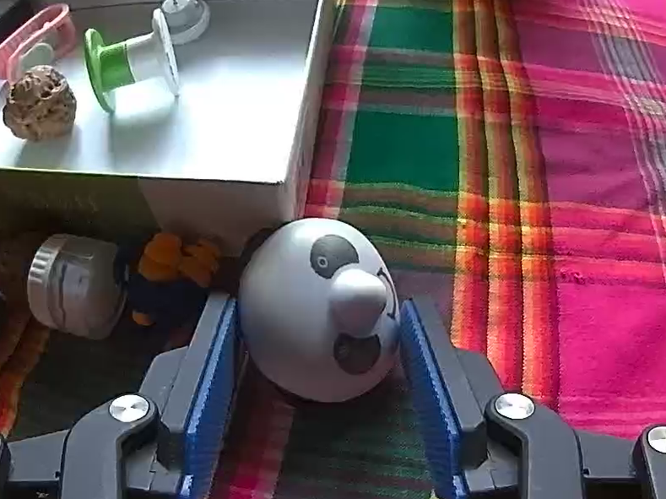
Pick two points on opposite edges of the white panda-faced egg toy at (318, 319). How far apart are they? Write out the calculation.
Actual size ~ 4.3 cm
Opposite edges: (310, 218), (326, 403)
Apparent size = sqrt((326 - 310)**2 + (403 - 218)**2) = 186 px
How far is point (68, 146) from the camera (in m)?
0.182
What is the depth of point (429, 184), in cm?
16.3
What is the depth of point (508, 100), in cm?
18.6
